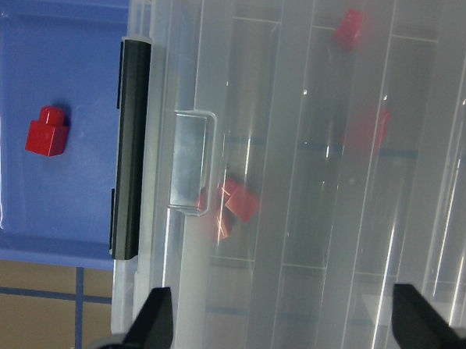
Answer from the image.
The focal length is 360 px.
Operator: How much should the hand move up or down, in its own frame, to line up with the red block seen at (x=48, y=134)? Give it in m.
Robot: up 0.062 m
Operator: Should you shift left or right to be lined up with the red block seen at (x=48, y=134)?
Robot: left
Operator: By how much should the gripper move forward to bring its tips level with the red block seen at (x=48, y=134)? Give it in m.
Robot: 0.280 m
